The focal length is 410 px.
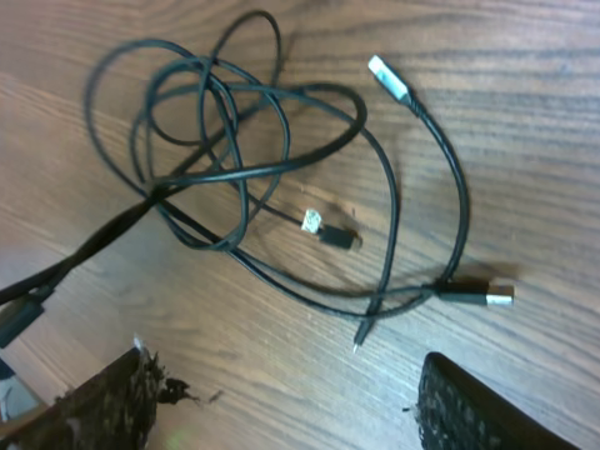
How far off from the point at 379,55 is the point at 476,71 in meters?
0.057

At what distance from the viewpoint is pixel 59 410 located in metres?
0.065

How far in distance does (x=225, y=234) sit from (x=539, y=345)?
22.9 centimetres

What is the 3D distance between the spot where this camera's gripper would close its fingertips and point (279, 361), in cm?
24.5

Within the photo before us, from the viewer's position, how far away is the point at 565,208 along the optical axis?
8.24 inches

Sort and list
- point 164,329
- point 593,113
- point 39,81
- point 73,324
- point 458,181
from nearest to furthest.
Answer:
point 593,113 → point 458,181 → point 164,329 → point 39,81 → point 73,324

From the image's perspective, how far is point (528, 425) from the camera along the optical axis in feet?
0.207

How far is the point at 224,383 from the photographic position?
14.40 inches

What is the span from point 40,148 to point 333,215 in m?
0.370

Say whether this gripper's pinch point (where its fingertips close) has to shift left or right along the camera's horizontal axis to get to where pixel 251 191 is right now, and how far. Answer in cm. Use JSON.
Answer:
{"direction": "left", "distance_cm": 3.5}

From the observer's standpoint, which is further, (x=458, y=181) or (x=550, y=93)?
(x=458, y=181)

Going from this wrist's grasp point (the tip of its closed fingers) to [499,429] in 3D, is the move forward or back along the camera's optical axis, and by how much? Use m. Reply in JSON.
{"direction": "back", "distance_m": 0.032}

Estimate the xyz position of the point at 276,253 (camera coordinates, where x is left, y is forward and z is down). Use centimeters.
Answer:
(1.8, 30.9, 2.1)

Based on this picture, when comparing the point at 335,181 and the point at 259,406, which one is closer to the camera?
the point at 335,181

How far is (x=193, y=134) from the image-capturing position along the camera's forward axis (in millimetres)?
330

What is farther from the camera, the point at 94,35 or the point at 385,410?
the point at 94,35

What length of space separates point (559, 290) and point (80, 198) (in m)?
0.434

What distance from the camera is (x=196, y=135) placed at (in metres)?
0.328

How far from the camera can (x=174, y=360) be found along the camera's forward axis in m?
0.398

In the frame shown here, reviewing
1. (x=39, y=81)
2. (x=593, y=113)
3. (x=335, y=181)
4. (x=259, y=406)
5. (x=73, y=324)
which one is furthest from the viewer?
(x=73, y=324)

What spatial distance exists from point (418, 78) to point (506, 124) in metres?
0.055

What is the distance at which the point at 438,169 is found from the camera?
9.37 inches

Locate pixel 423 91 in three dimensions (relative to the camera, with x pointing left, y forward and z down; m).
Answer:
(-0.071, 0.234, -0.077)

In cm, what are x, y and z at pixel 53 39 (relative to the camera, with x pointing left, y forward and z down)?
(25.1, 40.4, -18.9)

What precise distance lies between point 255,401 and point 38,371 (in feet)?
1.289

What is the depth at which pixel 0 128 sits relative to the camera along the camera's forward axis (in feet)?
1.609

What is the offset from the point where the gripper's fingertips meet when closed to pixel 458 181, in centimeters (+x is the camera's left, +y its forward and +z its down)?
(-9.1, 13.7, -5.9)
